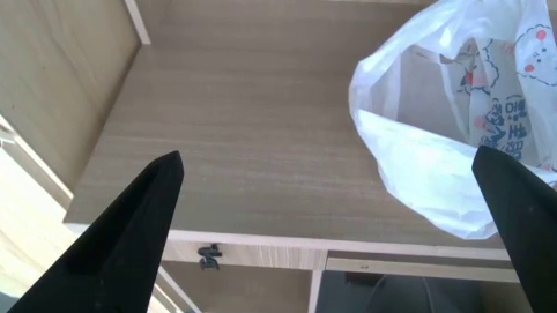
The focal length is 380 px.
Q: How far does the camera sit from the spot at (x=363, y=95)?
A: Somewhere near 461mm.
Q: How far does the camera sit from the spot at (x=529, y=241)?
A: Somewhere near 95mm.
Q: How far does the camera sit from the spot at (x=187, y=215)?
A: Somewhere near 456mm.
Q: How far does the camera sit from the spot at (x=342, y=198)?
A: Somewhere near 468mm.
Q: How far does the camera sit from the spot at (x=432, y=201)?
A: Somewhere near 407mm.
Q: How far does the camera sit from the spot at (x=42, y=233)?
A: Somewhere near 610mm.
